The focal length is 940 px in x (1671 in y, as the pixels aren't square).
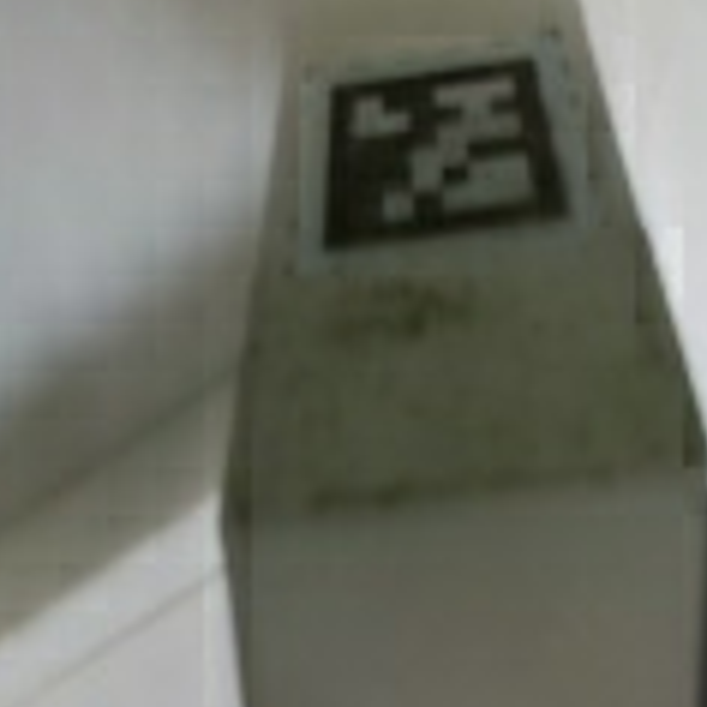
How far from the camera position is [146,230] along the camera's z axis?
15.9 centimetres

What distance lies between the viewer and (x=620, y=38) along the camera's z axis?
0.121 meters

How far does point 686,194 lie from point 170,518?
0.258ft

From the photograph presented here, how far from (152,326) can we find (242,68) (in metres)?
0.030

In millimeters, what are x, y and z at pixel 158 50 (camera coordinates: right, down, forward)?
(-30, -27, 152)

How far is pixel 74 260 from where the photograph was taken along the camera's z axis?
161mm

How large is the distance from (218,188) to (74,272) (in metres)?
0.026

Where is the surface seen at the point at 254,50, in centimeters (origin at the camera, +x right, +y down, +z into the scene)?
(-1.5, -2.7, 15.1)

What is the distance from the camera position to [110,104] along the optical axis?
0.506 ft

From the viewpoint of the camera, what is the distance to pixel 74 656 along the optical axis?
0.148m

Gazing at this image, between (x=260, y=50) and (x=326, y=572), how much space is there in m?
0.099

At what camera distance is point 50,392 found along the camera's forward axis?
166mm

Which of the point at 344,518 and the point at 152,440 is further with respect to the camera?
the point at 152,440

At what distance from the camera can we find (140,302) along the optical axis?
0.530 ft

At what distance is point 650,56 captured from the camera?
0.122m

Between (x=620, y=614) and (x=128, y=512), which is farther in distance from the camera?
(x=128, y=512)

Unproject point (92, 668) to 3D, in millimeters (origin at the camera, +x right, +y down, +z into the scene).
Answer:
(-40, 27, 148)

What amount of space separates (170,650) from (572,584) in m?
0.099

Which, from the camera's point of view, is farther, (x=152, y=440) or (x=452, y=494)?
(x=152, y=440)

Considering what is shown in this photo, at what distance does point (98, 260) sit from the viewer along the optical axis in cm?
16.0
